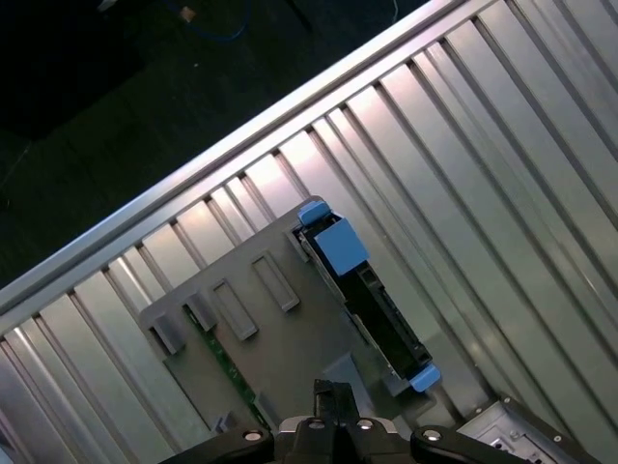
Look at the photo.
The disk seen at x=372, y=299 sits 21 cm from the camera.
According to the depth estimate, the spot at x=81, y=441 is 36 cm from the camera.
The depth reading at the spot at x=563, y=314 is 37 cm.
